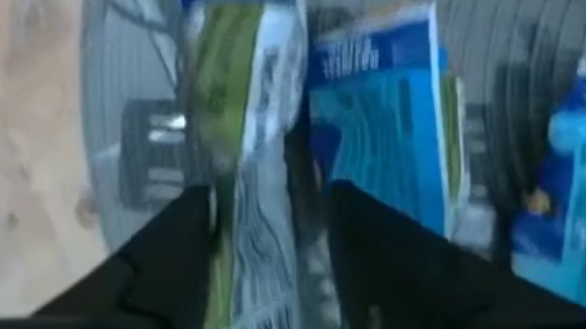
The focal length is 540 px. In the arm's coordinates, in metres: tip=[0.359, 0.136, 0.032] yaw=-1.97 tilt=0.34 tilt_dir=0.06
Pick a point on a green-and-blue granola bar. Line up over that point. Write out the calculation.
Green-and-blue granola bar: at (244, 86)
Going straight down, the gripper lands at: (264, 199)
Offset right in the picture ≈ -0.004 m
Offset up in the picture ≈ 0.022 m
Picture right, in the arm's axes = (cos(yaw), sin(yaw)) = (cos(-1.97), sin(-1.97)) = (-0.389, -0.921)
Picture up, in the arm's axes = (-sin(yaw), cos(yaw)) = (0.921, -0.389)
Move = offset right × picture right + offset up × picture up = -0.004 × (-0.389, -0.921) + 0.022 × (0.921, -0.389) = (0.022, -0.005) m
Goal = tip + move = (0.359, 0.136) + (0.022, -0.005) = (0.381, 0.131) m
Distance to move = √(0.022² + (-0.005)²) = 0.023 m
Lined up to begin with (within 0.02 m)? 0.023 ≥ 0.02, so no
